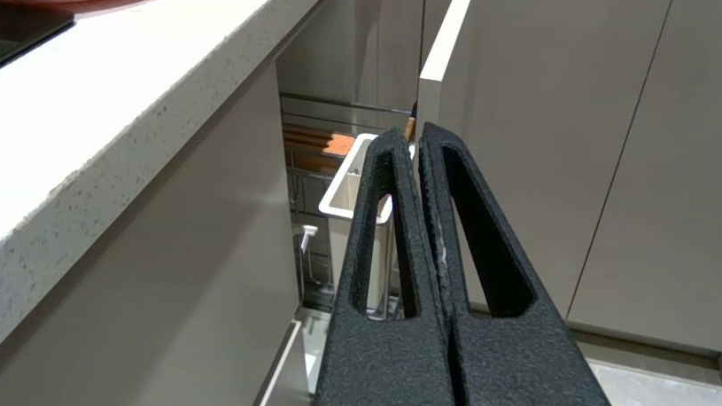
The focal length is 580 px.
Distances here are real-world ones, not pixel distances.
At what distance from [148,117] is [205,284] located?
195mm

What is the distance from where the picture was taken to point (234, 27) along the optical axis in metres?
0.362

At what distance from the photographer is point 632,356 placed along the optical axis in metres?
1.156

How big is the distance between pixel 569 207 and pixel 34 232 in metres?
0.830

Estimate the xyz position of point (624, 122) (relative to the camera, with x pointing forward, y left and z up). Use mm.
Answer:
(800, -368, 113)

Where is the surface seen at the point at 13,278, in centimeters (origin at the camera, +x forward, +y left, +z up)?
(21.8, 13.2, -2.8)

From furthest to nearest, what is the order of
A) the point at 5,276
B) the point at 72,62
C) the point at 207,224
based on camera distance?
the point at 207,224 → the point at 72,62 → the point at 5,276

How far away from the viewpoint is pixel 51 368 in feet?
0.932

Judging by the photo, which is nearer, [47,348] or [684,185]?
[47,348]

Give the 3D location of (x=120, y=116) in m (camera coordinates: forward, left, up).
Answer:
(0.276, 0.117, 0.042)

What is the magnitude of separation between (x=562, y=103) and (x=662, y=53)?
14.1 centimetres

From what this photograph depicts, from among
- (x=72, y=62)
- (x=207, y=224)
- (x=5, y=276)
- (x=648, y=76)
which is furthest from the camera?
(x=648, y=76)

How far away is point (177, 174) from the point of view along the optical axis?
370mm

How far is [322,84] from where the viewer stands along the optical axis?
799 mm

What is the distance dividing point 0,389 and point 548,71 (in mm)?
725

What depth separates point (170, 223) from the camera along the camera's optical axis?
0.373 metres

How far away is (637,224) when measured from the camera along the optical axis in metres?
0.902

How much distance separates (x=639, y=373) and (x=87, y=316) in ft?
3.639

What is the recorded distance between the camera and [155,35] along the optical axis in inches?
13.68

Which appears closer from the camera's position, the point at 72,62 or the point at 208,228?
the point at 72,62

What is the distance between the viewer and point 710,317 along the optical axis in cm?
98.0

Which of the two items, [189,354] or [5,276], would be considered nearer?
[5,276]

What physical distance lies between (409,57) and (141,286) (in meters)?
0.581
